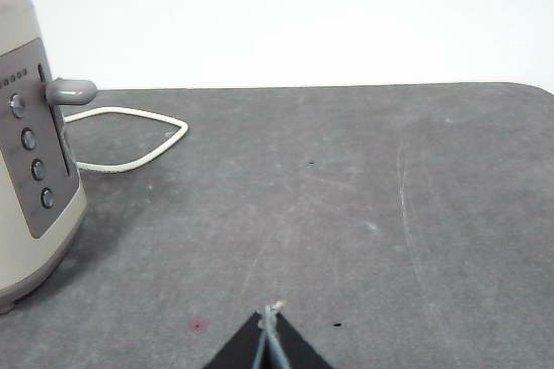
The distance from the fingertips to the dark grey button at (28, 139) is 9 in.
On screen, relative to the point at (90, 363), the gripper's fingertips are higher.
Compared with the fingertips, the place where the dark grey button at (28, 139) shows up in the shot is higher.
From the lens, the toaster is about 11 in away.
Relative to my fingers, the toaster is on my left.
